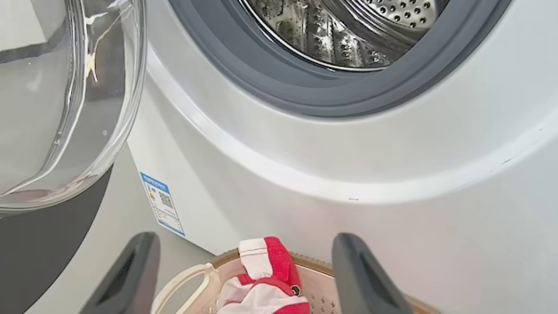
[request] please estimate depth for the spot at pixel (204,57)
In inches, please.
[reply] Measured from the camera, the spot at pixel (204,57) is 18.0 inches away.
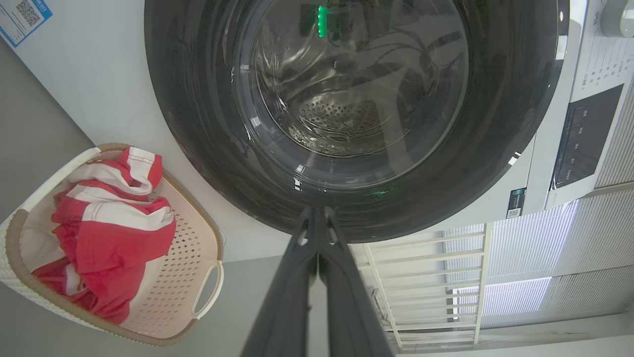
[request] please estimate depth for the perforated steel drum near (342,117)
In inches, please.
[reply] Measured from the camera, the perforated steel drum near (342,117) is 14.9 inches away.
